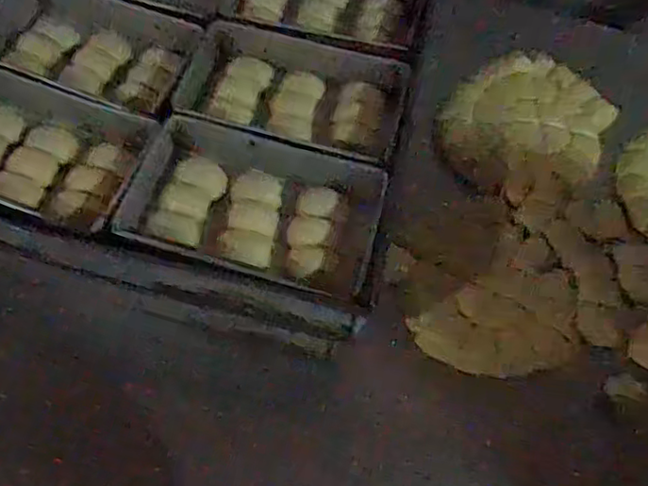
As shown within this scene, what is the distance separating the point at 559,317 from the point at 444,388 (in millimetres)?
130

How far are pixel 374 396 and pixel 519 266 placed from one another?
199mm

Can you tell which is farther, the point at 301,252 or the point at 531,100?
the point at 531,100

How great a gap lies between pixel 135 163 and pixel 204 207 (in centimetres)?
7.1

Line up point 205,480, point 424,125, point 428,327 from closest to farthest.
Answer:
1. point 205,480
2. point 428,327
3. point 424,125

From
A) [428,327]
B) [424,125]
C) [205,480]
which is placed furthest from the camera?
[424,125]

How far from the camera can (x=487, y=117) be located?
2.301 feet

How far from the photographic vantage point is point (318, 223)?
545 mm

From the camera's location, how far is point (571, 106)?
72.5 cm

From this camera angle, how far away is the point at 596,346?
0.583m

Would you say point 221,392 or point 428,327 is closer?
point 221,392

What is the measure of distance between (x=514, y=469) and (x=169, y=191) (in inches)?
14.88

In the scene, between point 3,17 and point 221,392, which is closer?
point 221,392

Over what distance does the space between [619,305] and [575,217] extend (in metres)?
0.097

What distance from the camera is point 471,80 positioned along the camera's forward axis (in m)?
0.713

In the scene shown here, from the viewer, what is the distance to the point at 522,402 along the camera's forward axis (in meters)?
0.562

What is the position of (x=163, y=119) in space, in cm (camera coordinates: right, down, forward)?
(-14.4, -11.1, 55.3)

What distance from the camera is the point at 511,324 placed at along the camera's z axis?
0.597 m

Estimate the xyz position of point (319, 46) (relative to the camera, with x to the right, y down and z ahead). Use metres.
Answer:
(-0.005, -0.203, 0.650)

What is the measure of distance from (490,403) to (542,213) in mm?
211

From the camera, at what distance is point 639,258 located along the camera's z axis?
0.651 m

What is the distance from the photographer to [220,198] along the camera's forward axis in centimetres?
55.7

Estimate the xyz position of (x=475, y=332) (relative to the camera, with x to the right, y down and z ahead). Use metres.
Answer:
(0.139, 0.082, 0.591)
